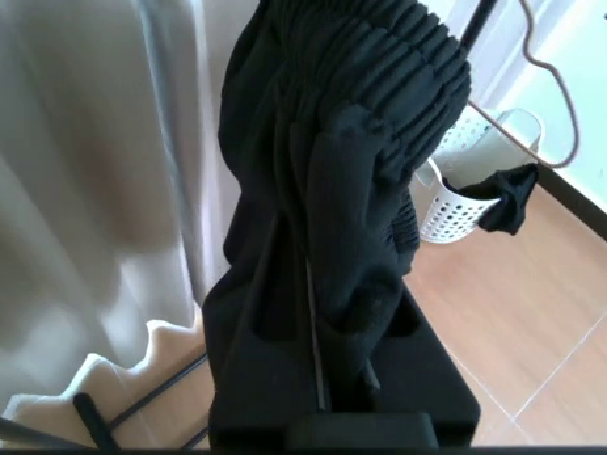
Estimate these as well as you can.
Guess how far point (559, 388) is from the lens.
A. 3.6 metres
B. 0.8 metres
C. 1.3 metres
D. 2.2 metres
C
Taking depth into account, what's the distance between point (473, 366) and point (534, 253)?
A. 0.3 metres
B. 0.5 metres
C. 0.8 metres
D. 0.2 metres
B
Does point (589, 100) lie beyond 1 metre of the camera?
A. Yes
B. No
A
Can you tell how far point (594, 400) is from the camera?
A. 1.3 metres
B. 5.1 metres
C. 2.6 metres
A
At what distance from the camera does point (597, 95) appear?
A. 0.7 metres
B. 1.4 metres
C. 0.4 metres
B
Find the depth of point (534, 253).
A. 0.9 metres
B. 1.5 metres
B
